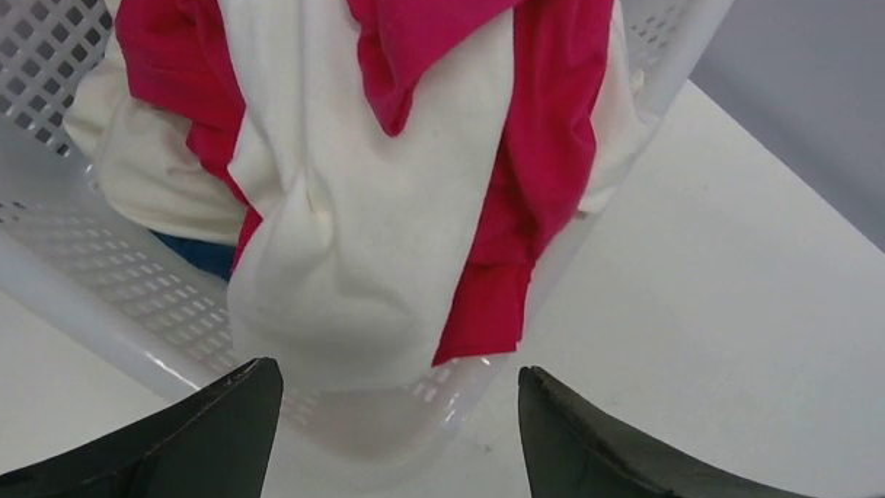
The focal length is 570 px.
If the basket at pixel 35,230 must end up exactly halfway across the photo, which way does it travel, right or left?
right
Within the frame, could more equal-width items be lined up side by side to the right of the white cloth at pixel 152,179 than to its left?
yes
